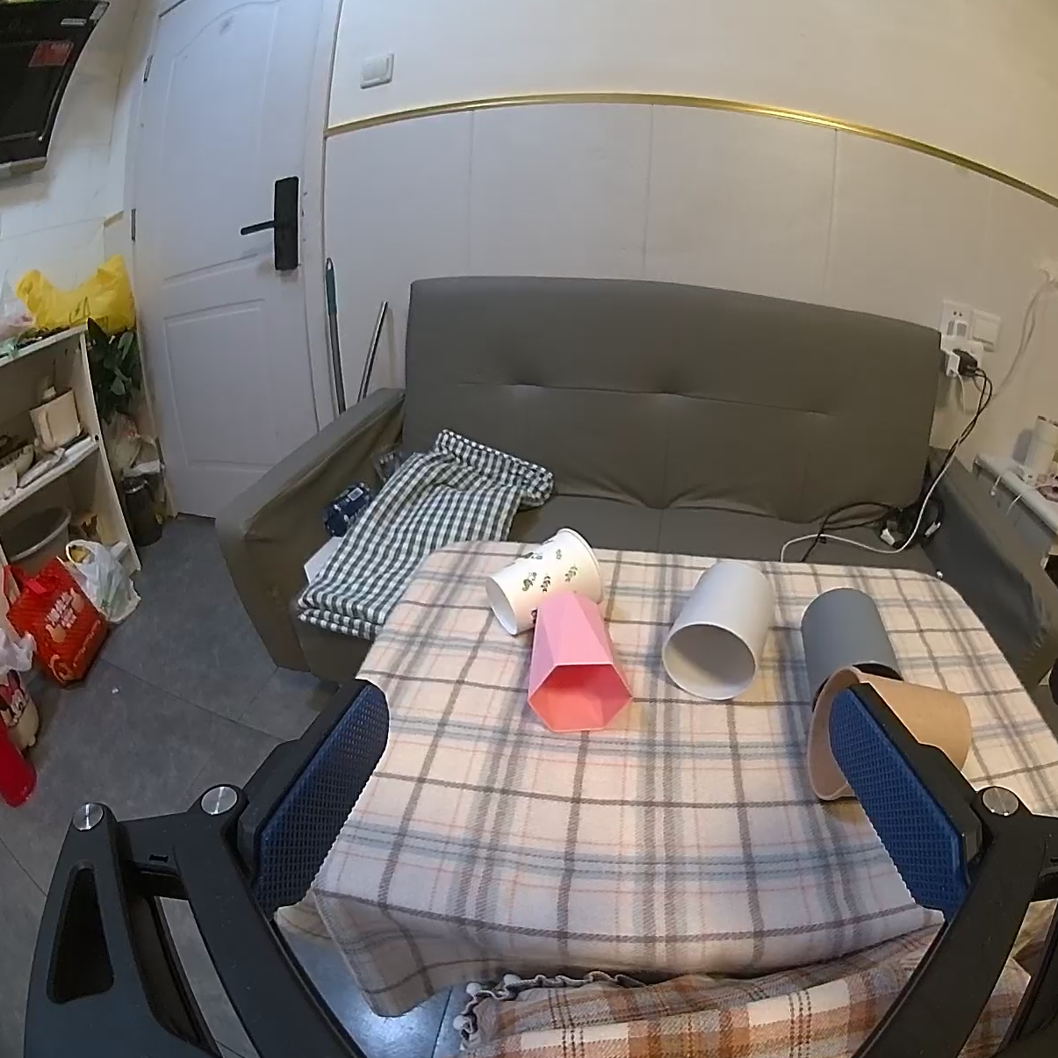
Prompt: Grasp planning: width of the plain white cup located at (712,651) (inches)?
Response: 2.5 inches.

Prompt: the checked cloth located at (668,840) or the plain white cup located at (712,651) nearer to camera
Response: The checked cloth.

Prompt: Quick question, how long is the plain white cup located at (712,651) (inches)?
Response: 4.4 inches.

Prompt: How far do you reckon the white printed paper cup located at (565,563) is from the checked cloth located at (668,840) (inches)?
Response: 9.0 inches.

